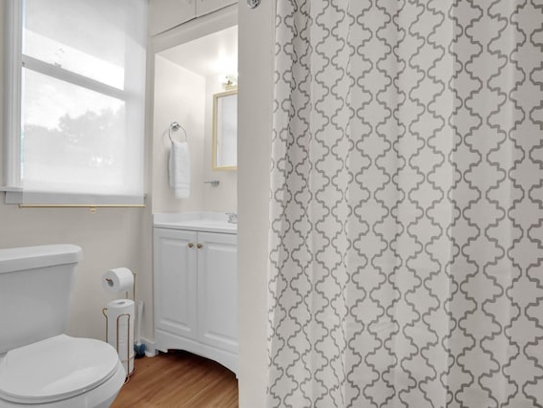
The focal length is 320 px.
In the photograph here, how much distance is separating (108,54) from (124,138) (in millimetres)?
489

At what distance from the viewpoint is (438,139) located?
81 cm

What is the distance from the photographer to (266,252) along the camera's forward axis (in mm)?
1197

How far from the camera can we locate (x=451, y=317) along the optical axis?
0.77m

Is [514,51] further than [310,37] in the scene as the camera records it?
No

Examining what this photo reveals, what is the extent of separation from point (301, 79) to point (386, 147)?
38cm

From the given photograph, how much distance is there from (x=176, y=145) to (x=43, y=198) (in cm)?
85

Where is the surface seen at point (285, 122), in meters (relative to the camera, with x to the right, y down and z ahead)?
(0.05, -0.27, 1.04)

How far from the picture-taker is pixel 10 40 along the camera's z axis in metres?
1.55

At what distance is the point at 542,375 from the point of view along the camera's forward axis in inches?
27.0

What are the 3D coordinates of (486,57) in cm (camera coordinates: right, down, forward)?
(52, -36, 75)

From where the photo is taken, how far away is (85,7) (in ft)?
5.96

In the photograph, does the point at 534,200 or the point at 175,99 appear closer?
the point at 534,200

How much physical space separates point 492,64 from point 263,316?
106 centimetres

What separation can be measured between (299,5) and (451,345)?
1.11m

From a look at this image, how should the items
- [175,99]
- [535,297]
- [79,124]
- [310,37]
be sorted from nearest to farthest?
[535,297] < [310,37] < [79,124] < [175,99]

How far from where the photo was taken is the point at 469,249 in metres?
0.77

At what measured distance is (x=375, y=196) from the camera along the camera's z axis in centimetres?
88

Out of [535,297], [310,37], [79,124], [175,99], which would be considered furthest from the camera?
[175,99]

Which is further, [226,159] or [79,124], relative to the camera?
[226,159]

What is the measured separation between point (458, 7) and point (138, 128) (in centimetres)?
190

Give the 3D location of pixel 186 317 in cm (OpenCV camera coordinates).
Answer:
(-52, 69, 196)

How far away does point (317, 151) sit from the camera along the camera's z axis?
102cm
